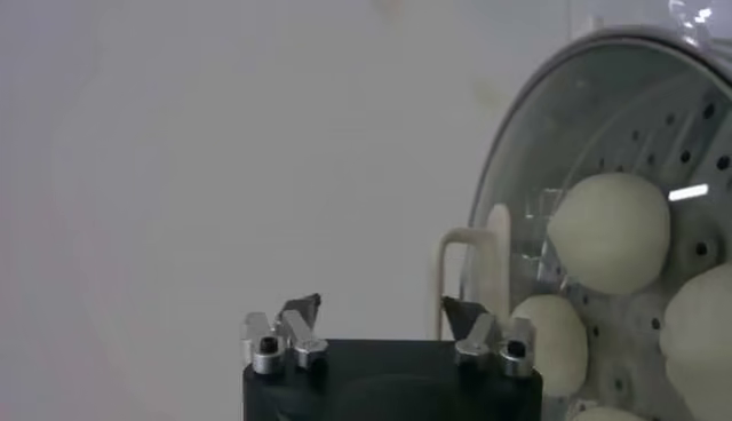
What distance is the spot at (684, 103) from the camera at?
~21.4 cm
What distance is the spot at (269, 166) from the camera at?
~53.3 cm
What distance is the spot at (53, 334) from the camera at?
~47.4 cm
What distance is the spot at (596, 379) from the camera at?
~26.8 cm
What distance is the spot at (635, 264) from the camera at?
~21.6 cm
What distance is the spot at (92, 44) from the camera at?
~55.7 cm
